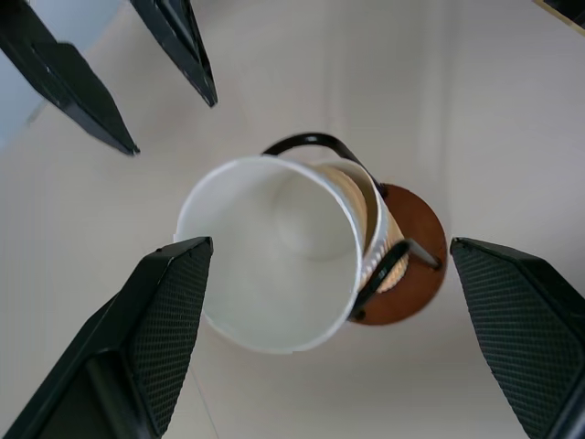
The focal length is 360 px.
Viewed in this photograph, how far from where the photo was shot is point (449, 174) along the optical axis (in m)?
0.238

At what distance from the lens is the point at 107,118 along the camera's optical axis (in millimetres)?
142

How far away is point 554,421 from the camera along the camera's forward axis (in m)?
0.065

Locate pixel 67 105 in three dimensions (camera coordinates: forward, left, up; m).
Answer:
(0.130, 0.082, 0.042)

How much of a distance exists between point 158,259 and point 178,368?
0.024 metres

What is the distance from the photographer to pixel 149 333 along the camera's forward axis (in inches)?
2.50

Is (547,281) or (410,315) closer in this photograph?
(547,281)

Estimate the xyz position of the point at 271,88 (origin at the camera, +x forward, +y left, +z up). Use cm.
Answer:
(30.6, 1.7, 11.4)

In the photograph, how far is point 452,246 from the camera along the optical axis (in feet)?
0.348

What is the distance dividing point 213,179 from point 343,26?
0.206 metres

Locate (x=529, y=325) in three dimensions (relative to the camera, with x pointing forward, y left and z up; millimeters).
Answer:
(71, -47, -21)

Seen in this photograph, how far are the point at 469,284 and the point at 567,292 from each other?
0.029 metres

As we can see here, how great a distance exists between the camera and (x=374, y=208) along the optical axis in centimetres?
17.2

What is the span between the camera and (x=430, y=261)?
0.729 feet

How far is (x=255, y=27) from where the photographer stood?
32.1 cm

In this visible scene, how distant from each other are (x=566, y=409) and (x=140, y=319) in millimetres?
76

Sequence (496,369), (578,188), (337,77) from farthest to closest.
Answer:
(337,77), (578,188), (496,369)

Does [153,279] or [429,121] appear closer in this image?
[153,279]

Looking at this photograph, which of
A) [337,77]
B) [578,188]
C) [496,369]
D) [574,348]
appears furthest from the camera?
[337,77]

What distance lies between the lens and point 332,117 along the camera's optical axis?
280 mm

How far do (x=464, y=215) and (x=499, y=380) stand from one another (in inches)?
6.62

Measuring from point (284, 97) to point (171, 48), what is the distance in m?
0.188
